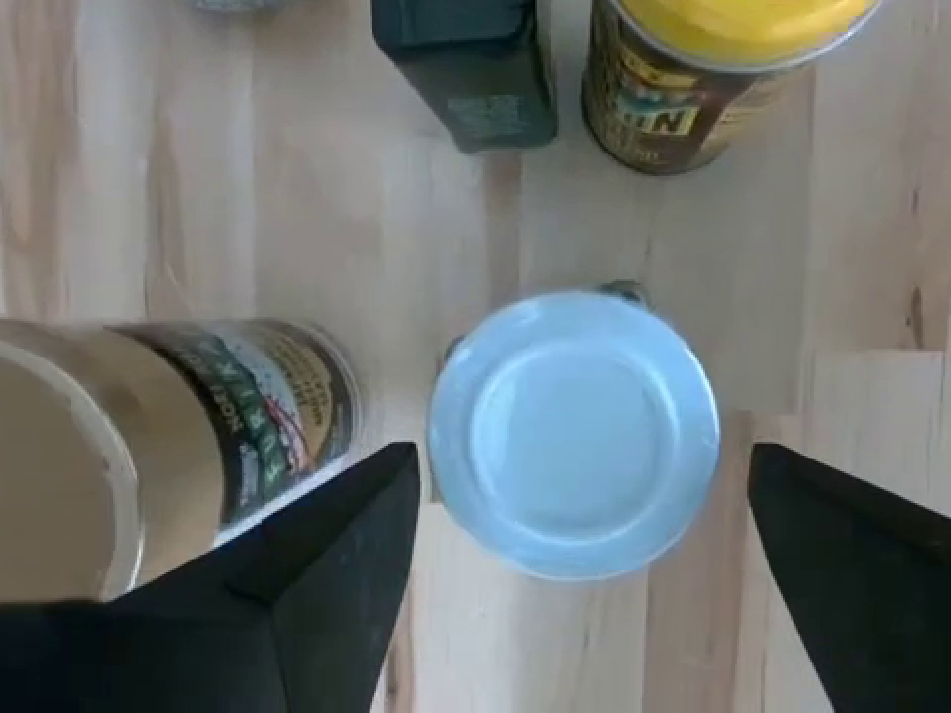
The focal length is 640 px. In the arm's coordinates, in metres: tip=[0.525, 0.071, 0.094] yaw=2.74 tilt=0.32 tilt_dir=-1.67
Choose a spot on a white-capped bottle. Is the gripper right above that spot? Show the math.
White-capped bottle: at (573, 434)
Where the gripper would land: (590, 467)
Offset right in the picture ~ -0.002 m
Offset up in the picture ~ 0.008 m
Picture right, in the arm's axes = (cos(yaw), sin(yaw)) = (cos(2.74), sin(2.74)) = (-0.920, 0.391)
Picture up, in the arm's axes = (-sin(yaw), cos(yaw)) = (-0.391, -0.920)
Move = offset right * picture right + offset up * picture up = -0.002 * (-0.920, 0.391) + 0.008 * (-0.391, -0.920) = (-0.001, -0.008) m
Goal = tip + move = (0.525, 0.071) + (-0.001, -0.008) = (0.524, 0.063) m
Length of the move = sqrt((-0.001)**2 + (-0.008)**2) = 0.008 m
Lined up (within 0.02 m)? 0.008 < 0.02, so yes
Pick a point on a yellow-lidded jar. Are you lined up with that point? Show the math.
Yellow-lidded jar: at (724, 50)
Where the gripper would land: (590, 467)
Offset right in the picture ~ 0.019 m
Offset up in the picture ~ 0.065 m
Picture right, in the arm's axes = (cos(yaw), sin(yaw)) = (cos(2.74), sin(2.74)) = (-0.920, 0.391)
Picture up, in the arm's axes = (-sin(yaw), cos(yaw)) = (-0.391, -0.920)
Move = offset right * picture right + offset up * picture up = 0.019 * (-0.920, 0.391) + 0.065 * (-0.391, -0.920) = (-0.043, -0.052) m
Goal = tip + move = (0.525, 0.071) + (-0.043, -0.052) = (0.482, 0.019) m
Length of the move = sqrt((-0.043)**2 + (-0.052)**2) = 0.067 m
Lined up (within 0.02 m)? 0.067 >= 0.02, so no
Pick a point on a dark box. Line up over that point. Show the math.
Dark box: at (466, 62)
Where the gripper would land: (590, 467)
Offset right in the picture ~ -0.024 m
Offset up in the picture ~ 0.075 m
Picture right, in the arm's axes = (cos(yaw), sin(yaw)) = (cos(2.74), sin(2.74)) = (-0.920, 0.391)
Picture up, in the arm's axes = (-sin(yaw), cos(yaw)) = (-0.391, -0.920)
Move = offset right * picture right + offset up * picture up = -0.024 * (-0.920, 0.391) + 0.075 * (-0.391, -0.920) = (-0.007, -0.078) m
Goal = tip + move = (0.525, 0.071) + (-0.007, -0.078) = (0.518, -0.007) m
Length of the move = sqrt((-0.007)**2 + (-0.078)**2) = 0.078 m
Lined up already (within 0.02 m)? 0.078 >= 0.02, so no
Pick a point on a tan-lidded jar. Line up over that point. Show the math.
Tan-lidded jar: at (42, 466)
Where the gripper would land: (590, 467)
Offset right in the picture ~ -0.086 m
Offset up in the picture ~ 0.001 m
Picture right, in the arm's axes = (cos(yaw), sin(yaw)) = (cos(2.74), sin(2.74)) = (-0.920, 0.391)
Picture up, in the arm's axes = (-sin(yaw), cos(yaw)) = (-0.391, -0.920)
Move = offset right * picture right + offset up * picture up = -0.086 * (-0.920, 0.391) + 0.001 * (-0.391, -0.920) = (0.079, -0.035) m
Goal = tip + move = (0.525, 0.071) + (0.079, -0.035) = (0.604, 0.036) m
Length of the move = sqrt(0.079**2 + (-0.035)**2) = 0.086 m
Lined up already (within 0.02 m)? 0.086 >= 0.02, so no
